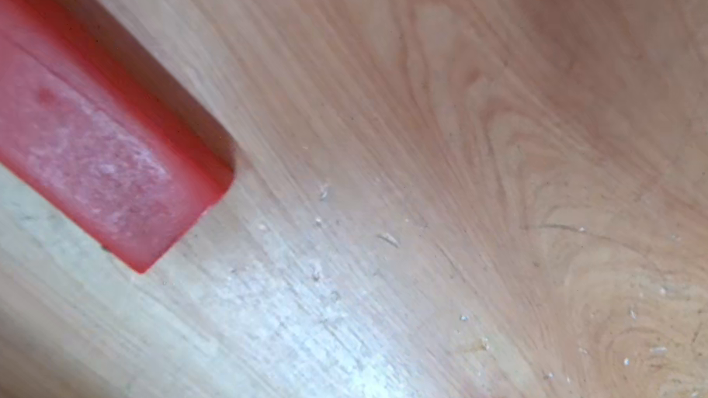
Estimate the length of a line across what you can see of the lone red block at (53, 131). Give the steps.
Physical size ≈ 3.2 cm
Endpoints: (14, 173), (120, 61)
Apparent size = √((120 − 14)² + (173 − 61)²) = 154 px
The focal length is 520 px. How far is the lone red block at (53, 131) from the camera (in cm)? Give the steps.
Depth = focal length × physical size / apparent size = 520 × 3.2 / 154 = 10.8 cm
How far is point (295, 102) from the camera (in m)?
0.13
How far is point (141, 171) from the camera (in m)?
0.12
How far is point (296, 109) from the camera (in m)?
0.13
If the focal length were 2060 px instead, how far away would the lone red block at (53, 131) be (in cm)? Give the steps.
Depth = focal length × physical size / apparent size = 2060 × 3.2 / 154 = 42.8 cm
